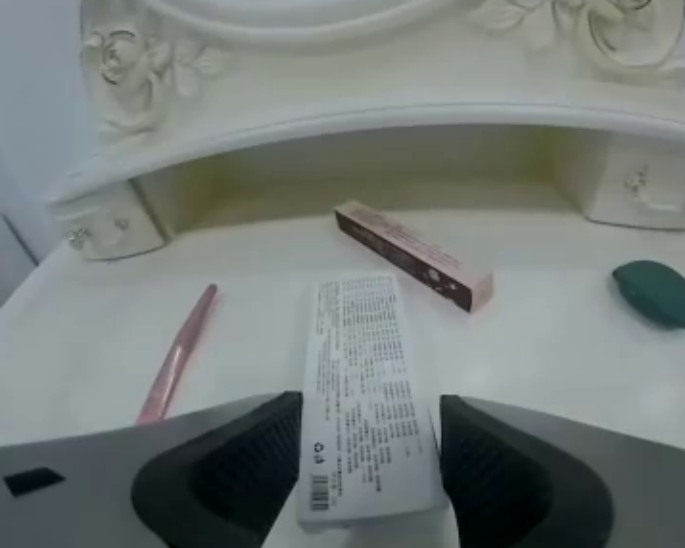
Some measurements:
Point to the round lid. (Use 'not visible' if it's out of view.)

not visible

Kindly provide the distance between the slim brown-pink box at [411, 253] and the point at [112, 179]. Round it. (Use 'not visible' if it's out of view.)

~26cm

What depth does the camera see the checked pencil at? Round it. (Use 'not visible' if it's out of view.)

not visible

